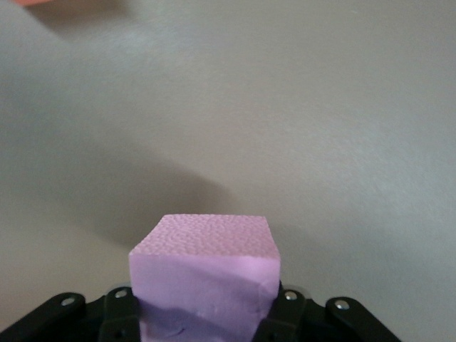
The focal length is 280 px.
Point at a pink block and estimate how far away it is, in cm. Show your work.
Pixel: (204, 271)
Edges: (131, 278), (278, 278)
Apparent size = 278 - 131 = 147 px
Physical size ~ 5.9 cm
Depth = focal length * physical size / apparent size = 280 * 5.9 / 147 = 11.2 cm
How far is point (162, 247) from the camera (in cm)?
11.3
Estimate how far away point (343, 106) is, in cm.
20.6
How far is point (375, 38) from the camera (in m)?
0.197
